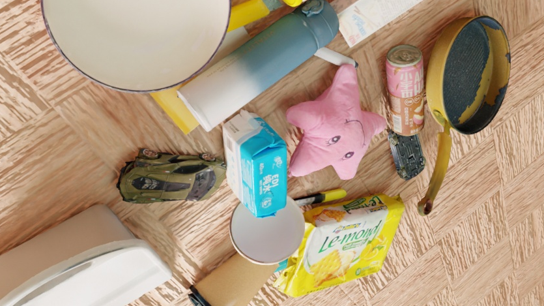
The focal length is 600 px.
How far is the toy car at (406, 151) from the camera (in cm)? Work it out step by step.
Opposite edges: (390, 129), (405, 180)
True size: about 9.4 cm
Size in the image = sqrt((405 - 390)^2 + (180 - 129)^2) = 53 px
Distance from the camera = focal length * true size / size in the image = 600 * 9.4 / 53 = 106.4 cm
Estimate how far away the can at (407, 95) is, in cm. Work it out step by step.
Opposite edges: (403, 44), (408, 136)
True size: about 14.8 cm
Size in the image = sqrt((408 - 403)^2 + (136 - 44)^2) = 92 px
Distance from the camera = focal length * true size / size in the image = 600 * 14.8 / 92 = 96.5 cm
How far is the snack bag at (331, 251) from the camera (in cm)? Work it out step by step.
Opposite edges: (275, 287), (399, 197)
True size: about 26.9 cm
Size in the image = sqrt((399 - 275)^2 + (287 - 197)^2) = 153 px
Distance from the camera = focal length * true size / size in the image = 600 * 26.9 / 153 = 105.5 cm
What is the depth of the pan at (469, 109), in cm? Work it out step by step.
Opposite edges: (443, 30), (431, 210)
True size: about 29.1 cm
Size in the image = sqrt((443 - 431)^2 + (210 - 30)^2) = 180 px
Distance from the camera = focal length * true size / size in the image = 600 * 29.1 / 180 = 97.0 cm
